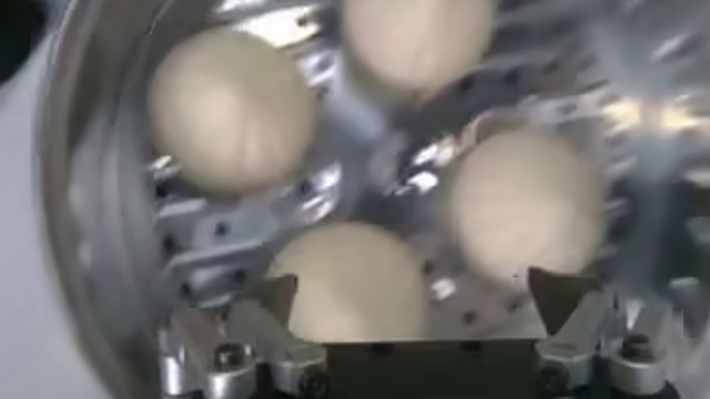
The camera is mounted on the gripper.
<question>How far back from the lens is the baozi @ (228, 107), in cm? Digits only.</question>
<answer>26</answer>
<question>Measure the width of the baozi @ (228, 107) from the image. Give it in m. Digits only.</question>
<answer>0.07</answer>
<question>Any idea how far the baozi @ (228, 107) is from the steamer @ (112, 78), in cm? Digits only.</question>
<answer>6</answer>
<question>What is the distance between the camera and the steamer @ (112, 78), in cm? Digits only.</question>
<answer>27</answer>
